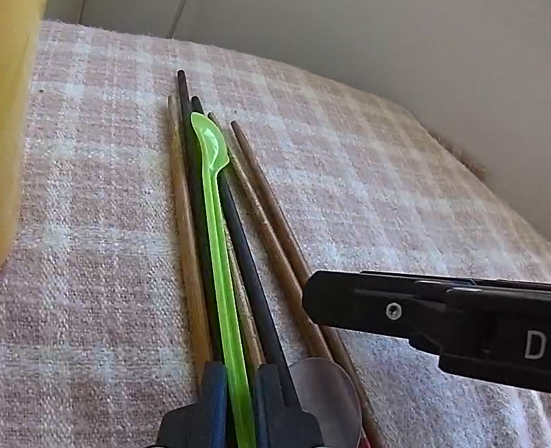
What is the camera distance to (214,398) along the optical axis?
0.096 m

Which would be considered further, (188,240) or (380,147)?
(380,147)

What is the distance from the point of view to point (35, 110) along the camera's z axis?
199 mm

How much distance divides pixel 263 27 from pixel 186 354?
1.271 ft

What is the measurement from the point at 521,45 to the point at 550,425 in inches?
13.34

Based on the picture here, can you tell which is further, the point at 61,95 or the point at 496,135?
the point at 496,135

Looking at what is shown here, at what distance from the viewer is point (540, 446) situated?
0.192 metres

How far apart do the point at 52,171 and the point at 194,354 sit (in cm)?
11.1

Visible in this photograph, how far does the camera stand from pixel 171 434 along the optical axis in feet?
0.270

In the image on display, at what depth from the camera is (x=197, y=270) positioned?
17.2 centimetres

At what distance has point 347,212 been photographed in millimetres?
252

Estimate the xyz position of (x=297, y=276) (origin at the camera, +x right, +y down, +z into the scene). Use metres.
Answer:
(0.010, 0.024, 0.194)

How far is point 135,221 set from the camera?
0.603 feet

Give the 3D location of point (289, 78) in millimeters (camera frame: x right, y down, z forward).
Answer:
(14, -124, 344)

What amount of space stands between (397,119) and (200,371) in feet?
1.059

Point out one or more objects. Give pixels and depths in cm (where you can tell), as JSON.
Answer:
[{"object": "clear plastic spoon", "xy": [321, 399]}, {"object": "green plastic spoon", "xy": [218, 242], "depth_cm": 16.5}]

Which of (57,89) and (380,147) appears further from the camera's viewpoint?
(380,147)

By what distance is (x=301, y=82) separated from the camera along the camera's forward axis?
0.347m
